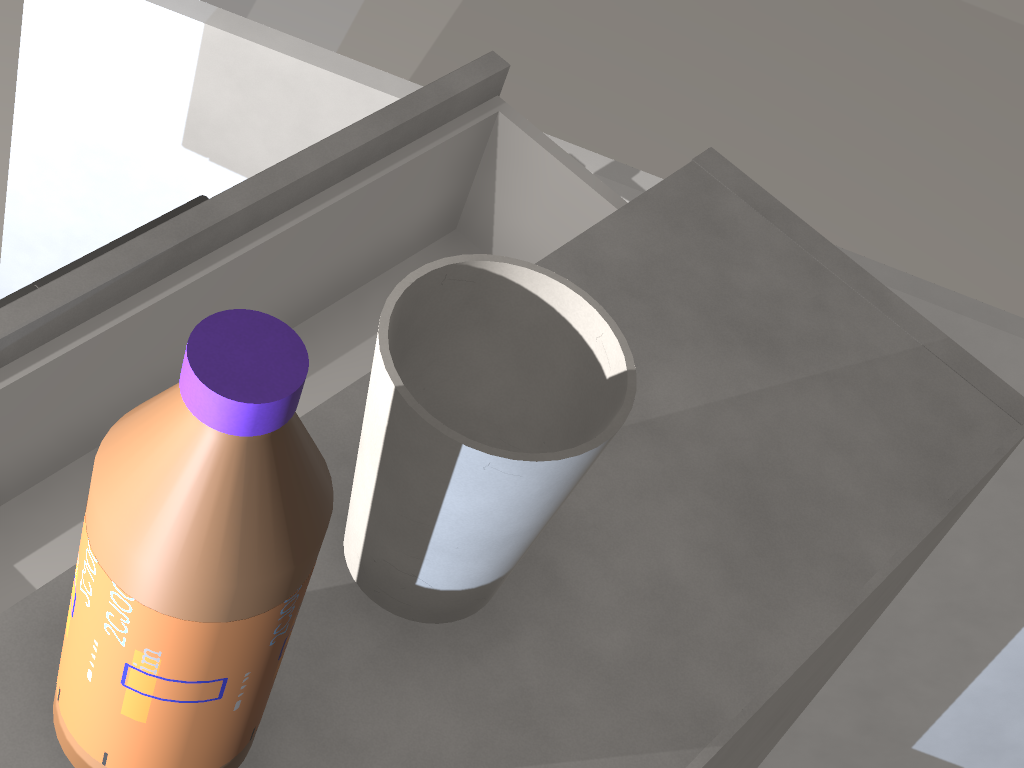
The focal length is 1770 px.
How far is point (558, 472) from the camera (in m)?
0.534
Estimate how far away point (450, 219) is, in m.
0.898
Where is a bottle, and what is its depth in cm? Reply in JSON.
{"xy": [194, 557], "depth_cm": 44.8}
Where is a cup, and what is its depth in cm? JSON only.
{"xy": [495, 389], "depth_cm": 60.9}
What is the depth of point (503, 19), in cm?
303.4
